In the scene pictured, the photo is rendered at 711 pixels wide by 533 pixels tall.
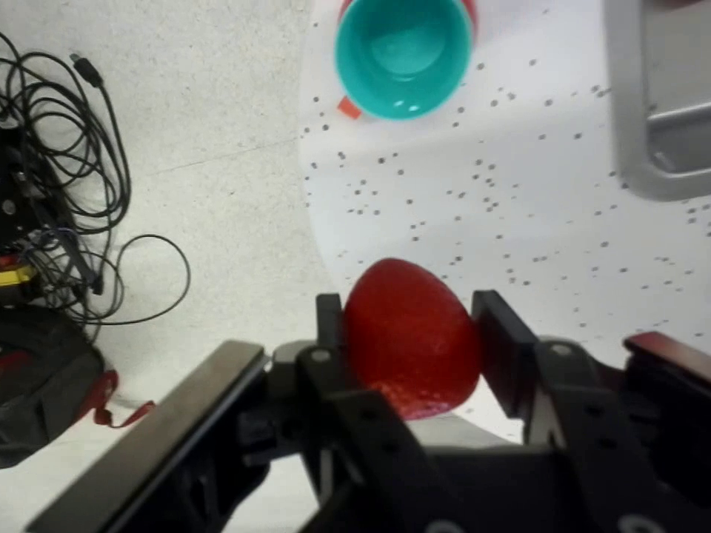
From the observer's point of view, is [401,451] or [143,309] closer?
[401,451]

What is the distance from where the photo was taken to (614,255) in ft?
1.01

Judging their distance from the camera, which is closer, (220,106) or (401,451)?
(401,451)

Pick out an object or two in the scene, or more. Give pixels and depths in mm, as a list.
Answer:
- teal cup (404, 52): 257 mm
- grey sink (633, 147): 276 mm
- white speckled worktop (440, 192): 305 mm

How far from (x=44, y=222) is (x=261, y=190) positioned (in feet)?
1.31

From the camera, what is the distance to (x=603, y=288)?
0.32 meters

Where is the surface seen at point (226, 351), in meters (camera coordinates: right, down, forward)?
(-0.029, 0.019, 0.120)

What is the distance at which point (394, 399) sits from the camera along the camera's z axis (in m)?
0.15

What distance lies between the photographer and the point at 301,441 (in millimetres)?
120

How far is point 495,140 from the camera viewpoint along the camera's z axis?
28.8 centimetres

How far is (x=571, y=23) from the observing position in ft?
0.85

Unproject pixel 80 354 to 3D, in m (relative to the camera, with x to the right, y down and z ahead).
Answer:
(-0.550, 0.176, 1.053)

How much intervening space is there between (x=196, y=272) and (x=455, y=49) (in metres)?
0.85

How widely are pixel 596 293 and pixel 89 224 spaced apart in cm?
92.1

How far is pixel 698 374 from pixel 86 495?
120mm

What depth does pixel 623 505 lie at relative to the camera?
0.07 meters

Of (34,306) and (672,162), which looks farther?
(34,306)

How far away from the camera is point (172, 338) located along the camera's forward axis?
1.07 meters
